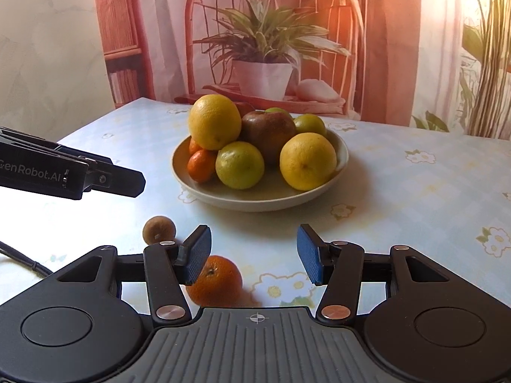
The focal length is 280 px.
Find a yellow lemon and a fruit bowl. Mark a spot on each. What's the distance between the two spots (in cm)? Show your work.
Yellow lemon: at (213, 119), depth ≈ 27.9 cm
Fruit bowl: at (276, 187), depth ≈ 29.0 cm
Difference in the image plane ≈ 9.4 cm
Depth difference = 29.0 - 27.9 = 1.1 cm
Distance = sqrt(difference in the image plane^2 + depth difference^2) = sqrt(9.4^2 + 1.1^2) = 9.5 cm
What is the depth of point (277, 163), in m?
0.303
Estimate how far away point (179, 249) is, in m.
0.094
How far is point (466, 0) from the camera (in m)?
0.345
